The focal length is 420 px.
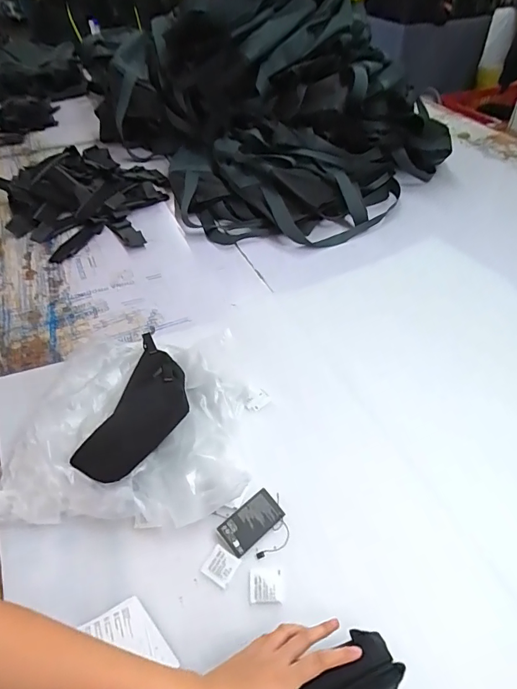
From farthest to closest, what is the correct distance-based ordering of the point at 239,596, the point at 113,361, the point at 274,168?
1. the point at 274,168
2. the point at 113,361
3. the point at 239,596

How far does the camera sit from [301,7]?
1.42 m

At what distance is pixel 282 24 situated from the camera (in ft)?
4.78

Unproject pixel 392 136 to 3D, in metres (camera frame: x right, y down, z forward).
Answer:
(0.423, -0.656, 1.325)

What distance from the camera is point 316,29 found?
1359mm

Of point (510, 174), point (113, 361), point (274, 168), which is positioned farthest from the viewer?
point (510, 174)

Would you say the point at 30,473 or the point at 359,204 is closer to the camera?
the point at 30,473

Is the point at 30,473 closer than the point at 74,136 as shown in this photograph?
Yes

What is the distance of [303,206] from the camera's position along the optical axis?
1.15 meters

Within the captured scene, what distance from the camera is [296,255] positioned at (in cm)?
115.2

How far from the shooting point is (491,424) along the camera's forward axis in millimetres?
799

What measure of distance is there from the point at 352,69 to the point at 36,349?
112.7 centimetres

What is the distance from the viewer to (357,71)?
120.3 cm

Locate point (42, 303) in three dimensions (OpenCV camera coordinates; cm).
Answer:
(-48.1, -9.1, 94.0)

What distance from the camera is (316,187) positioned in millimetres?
1209

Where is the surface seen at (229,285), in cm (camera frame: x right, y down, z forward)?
(-6.7, -14.1, 99.5)

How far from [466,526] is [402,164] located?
1.12m

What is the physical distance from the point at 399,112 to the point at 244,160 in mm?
529

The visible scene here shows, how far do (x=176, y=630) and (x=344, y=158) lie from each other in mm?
1268

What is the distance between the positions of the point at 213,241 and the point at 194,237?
69 mm

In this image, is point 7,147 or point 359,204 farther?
point 7,147

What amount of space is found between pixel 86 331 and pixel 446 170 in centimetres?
138.2

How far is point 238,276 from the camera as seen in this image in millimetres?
1032
